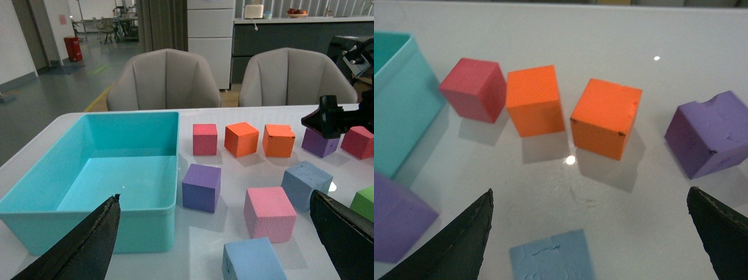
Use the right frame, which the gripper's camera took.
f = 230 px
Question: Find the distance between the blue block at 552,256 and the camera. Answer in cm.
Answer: About 17.5 cm from the camera.

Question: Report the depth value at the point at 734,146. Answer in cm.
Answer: Maybe 20.5 cm.

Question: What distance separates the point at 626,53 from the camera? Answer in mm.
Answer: Its depth is about 375 mm.

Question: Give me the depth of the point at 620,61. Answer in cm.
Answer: I'd say 36.7 cm.

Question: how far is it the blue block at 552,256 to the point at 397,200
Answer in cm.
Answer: Around 15.8 cm.

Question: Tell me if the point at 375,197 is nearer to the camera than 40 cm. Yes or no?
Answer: Yes.

